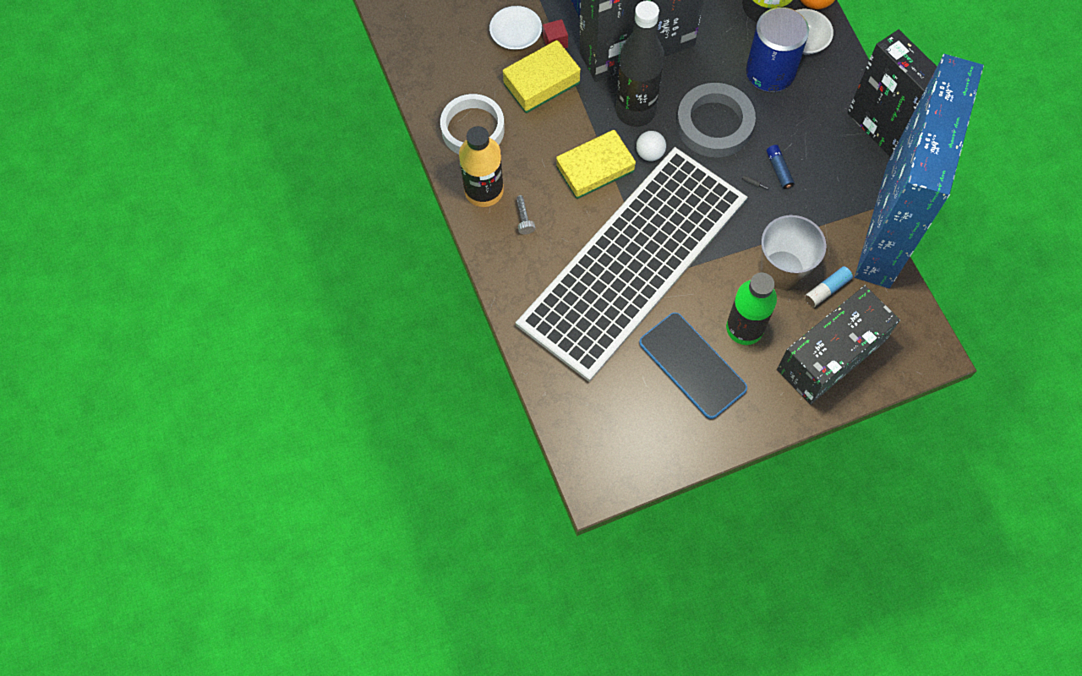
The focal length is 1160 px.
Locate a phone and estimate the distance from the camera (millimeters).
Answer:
(693,365), 1563 millimeters

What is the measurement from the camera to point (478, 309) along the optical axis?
2.436 metres

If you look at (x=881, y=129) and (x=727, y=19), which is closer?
(x=881, y=129)

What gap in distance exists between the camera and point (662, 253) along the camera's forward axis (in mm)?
1616

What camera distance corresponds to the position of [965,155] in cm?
256.0

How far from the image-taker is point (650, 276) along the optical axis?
160.2 cm

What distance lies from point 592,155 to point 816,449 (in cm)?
93.9

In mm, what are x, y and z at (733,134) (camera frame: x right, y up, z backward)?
(278, 293, -1678)

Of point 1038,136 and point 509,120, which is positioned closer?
point 509,120

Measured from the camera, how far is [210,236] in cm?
250.8

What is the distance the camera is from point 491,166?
1.574m

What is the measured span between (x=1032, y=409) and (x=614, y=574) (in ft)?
2.982

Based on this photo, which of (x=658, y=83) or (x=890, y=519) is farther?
(x=890, y=519)

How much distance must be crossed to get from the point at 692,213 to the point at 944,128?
37.2 cm

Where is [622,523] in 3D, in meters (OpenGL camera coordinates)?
(0.159, -0.361, -2.262)

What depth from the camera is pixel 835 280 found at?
1593 millimetres

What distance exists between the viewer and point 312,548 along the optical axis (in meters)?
2.251

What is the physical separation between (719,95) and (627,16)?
0.623 ft
